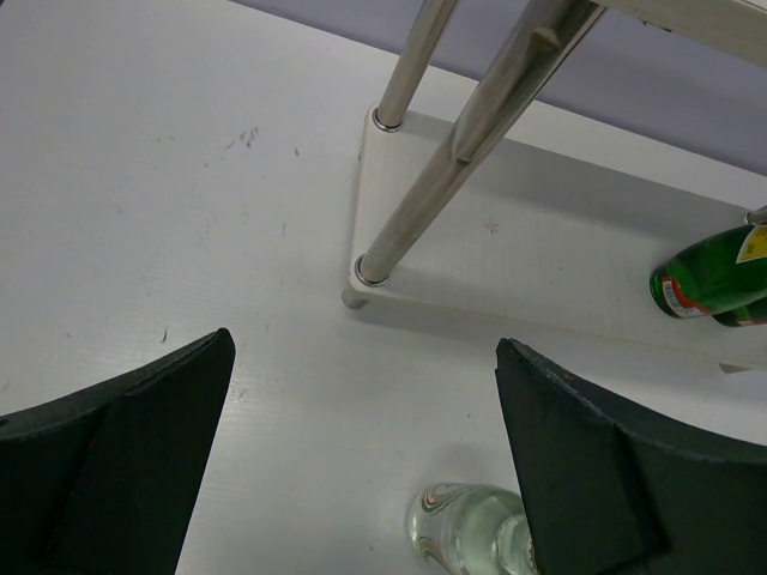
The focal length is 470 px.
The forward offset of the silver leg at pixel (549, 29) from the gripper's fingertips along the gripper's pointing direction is 9.7 cm.
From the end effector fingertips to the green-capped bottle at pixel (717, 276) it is 39.7 cm.
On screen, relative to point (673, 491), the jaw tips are higher.
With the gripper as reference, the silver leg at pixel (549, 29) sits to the right.
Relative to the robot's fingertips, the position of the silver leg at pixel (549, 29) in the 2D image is higher.
